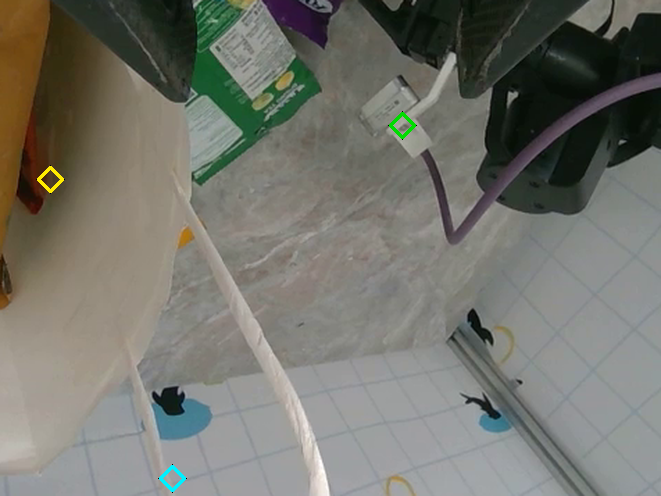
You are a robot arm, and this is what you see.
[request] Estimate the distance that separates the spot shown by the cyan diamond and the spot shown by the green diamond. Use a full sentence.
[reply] The segment joining the spot shown by the cyan diamond and the spot shown by the green diamond has a length of 0.465 metres.
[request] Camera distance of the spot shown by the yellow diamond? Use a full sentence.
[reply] Looking through the camera, the spot shown by the yellow diamond is about 0.257 metres away.
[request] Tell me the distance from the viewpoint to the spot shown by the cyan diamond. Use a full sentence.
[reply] Looking through the camera, the spot shown by the cyan diamond is about 0.601 metres away.
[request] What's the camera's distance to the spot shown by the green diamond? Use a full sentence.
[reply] From the lens, the spot shown by the green diamond is about 0.392 metres away.
